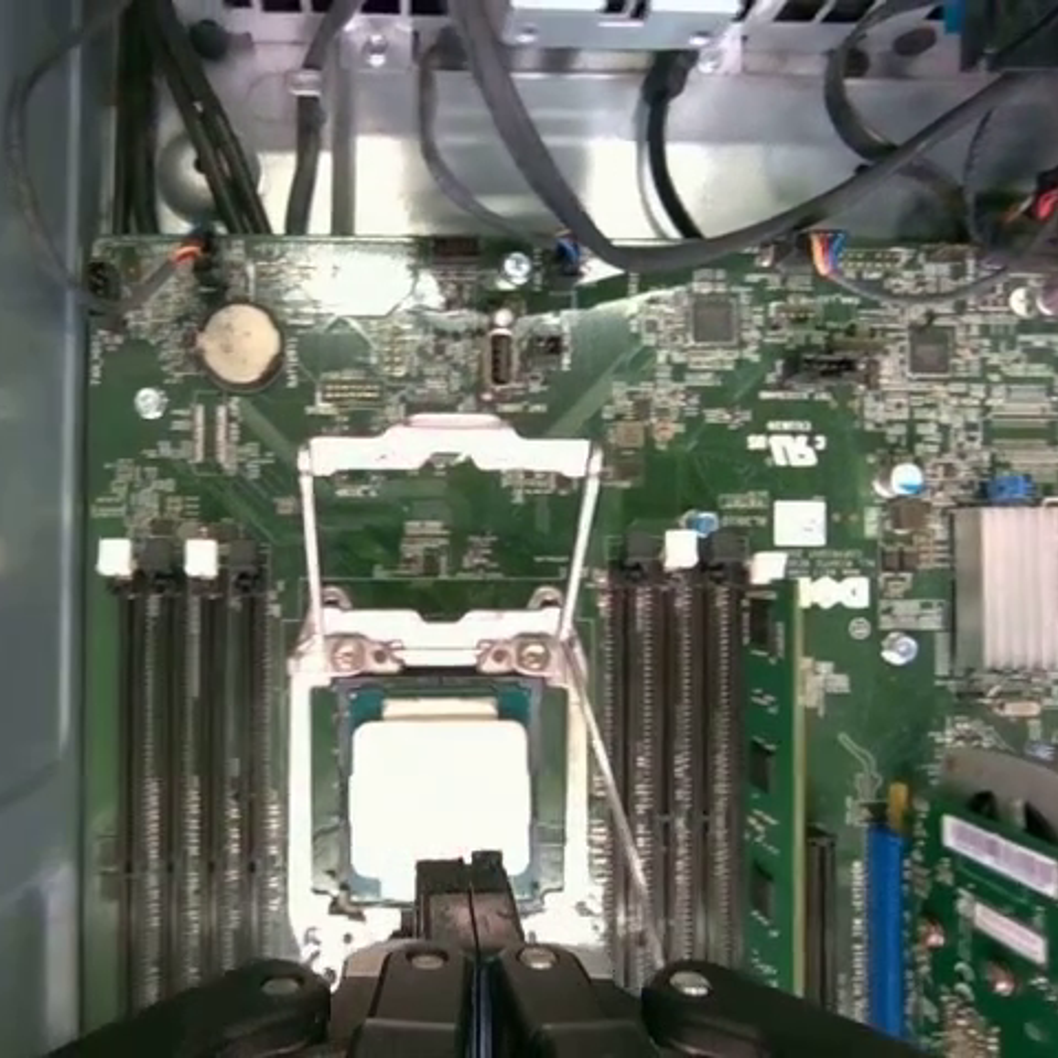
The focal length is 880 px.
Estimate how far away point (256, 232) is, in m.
0.238
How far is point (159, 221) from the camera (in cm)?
24.3
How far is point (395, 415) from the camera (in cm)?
22.2
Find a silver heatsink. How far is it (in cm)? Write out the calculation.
Pixel: (1039, 567)
Endpoints: (1039, 508), (1039, 668)
Size in the image = 668 - 508 = 160 px
Actual size: about 4.1 cm
Distance from the camera = focal length * actual size / size in the image = 880 * 4.1 / 160 = 22.5 cm
